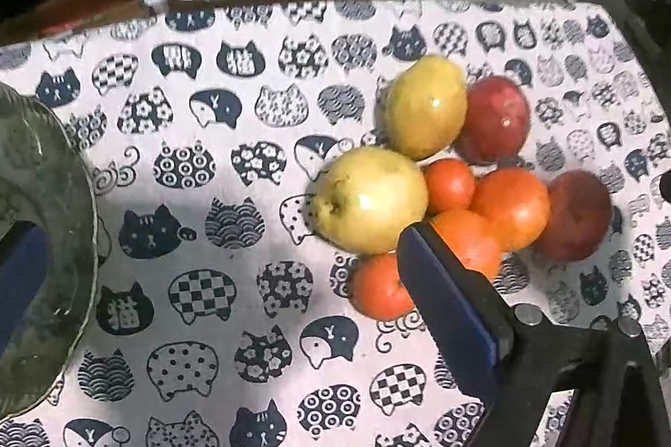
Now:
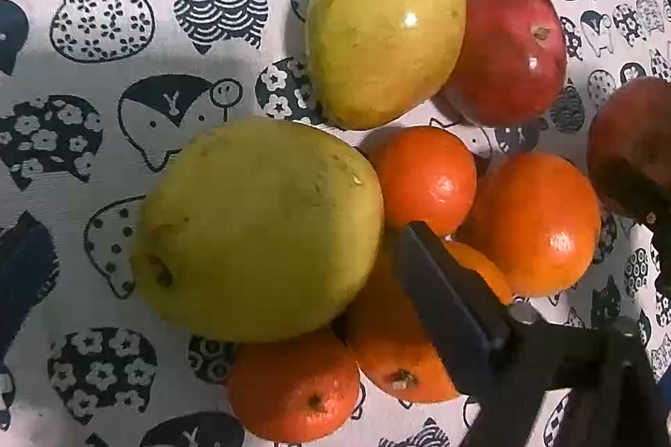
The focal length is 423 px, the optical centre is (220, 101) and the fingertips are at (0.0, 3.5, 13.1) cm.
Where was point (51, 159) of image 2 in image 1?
[261, 172]
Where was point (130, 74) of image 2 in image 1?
[298, 133]
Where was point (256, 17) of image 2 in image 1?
[358, 107]
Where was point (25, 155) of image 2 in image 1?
[248, 169]
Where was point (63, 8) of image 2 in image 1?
[260, 97]
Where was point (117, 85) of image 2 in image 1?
[292, 138]
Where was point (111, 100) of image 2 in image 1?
[290, 145]
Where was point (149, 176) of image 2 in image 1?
[310, 183]
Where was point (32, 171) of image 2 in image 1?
[252, 177]
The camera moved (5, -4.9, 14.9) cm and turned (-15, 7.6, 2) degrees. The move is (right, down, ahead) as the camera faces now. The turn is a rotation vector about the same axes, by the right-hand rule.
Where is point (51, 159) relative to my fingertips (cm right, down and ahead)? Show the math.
Same point in image 1: (261, 172)
Lens distortion: small
Corrected for the turn = (261, 172) rotated by (15, -7.6, -2) degrees = (205, 60)
Shift in x = 205 - 51 = 154 px
Pixels from centre = 205 - 220 = -15 px
Depth = (focal length · move right - pixels from centre · move ahead) / shift = (423 · 5 - (-15) · 14.9) / 154 = (2115 - (-223.5)) / 154 = 2338.5 / 154 = 15.2 cm
Right of the camera ≈ -6.5 cm
Down from the camera ≈ 2.2 cm
Offset = (right, down, depth) - fingertips = (-6.5, 2.2, 15.2) - (0.0, 3.5, 13.1) = (-6.5, -1.3, 2.1) cm
Would the fingertips close on that exact spot? no
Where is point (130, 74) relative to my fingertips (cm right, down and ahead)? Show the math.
Same point in image 1: (298, 133)
Lens distortion: small
Corrected for the turn = (298, 133) rotated by (15, -7.6, -2) degrees = (241, 20)
Shift in x = 241 - 130 = 111 px
Pixels from centre = 241 - 220 = 21 px
Depth = (focal length · move right - pixels from centre · move ahead) / shift = (423 · 5 - 21 · 14.9) / 111 = (2115 - 312.9) / 111 = 1802.1 / 111 = 16.2 cm
Right of the camera = (x - centre x) · depth / focal length = (130 - 220) · 16.2 / 423 = -3.4 cm
Down from the camera = (y - centre y) · depth / focal length = (74 - 101) · 16.2 / 423 = -1.0 cm
Offset = (right, down, depth) - fingertips = (-3.4, -1.0, 16.2) - (0.0, 3.5, 13.1) = (-3.4, -4.5, 3.1) cm
Would the fingertips close on that exact spot? no
